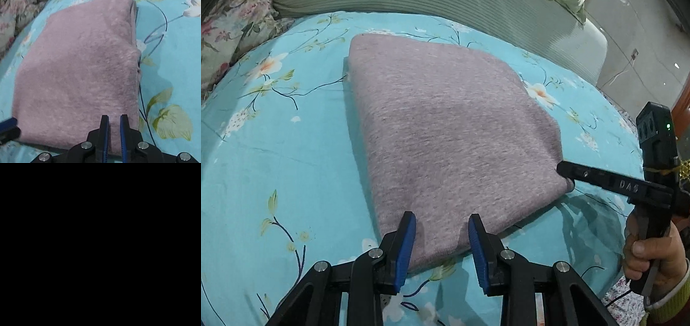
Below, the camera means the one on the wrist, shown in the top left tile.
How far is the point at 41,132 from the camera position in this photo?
14.4cm

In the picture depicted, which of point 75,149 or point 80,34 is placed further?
point 80,34

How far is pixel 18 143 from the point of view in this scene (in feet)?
0.634

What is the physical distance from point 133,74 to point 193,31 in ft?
0.436

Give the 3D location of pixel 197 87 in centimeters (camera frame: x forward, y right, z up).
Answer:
(11.7, 10.2, -0.6)

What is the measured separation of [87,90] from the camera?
0.452 ft

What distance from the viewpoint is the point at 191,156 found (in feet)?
0.189

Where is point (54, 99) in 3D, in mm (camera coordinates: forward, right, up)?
(154, -55, -21)

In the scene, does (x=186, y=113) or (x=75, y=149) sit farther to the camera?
(x=186, y=113)

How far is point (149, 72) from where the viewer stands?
15.9 centimetres

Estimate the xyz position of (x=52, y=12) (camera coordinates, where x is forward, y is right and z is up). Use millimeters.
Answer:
(443, -186, 258)

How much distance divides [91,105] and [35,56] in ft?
0.468

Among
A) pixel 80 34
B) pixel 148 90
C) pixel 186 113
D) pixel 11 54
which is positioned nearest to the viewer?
pixel 186 113

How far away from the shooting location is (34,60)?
201 millimetres

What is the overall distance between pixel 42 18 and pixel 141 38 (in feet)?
1.492

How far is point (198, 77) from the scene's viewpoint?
0.122 metres

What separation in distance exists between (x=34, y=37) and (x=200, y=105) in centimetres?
48.4

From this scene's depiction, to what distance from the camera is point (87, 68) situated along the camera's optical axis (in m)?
0.144

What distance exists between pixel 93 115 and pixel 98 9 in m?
0.170

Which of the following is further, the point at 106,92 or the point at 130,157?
the point at 106,92

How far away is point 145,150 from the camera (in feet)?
0.229

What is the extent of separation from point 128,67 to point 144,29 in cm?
12.4

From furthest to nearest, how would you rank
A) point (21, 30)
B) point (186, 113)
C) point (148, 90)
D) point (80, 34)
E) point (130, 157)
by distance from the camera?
point (21, 30) → point (80, 34) → point (148, 90) → point (186, 113) → point (130, 157)
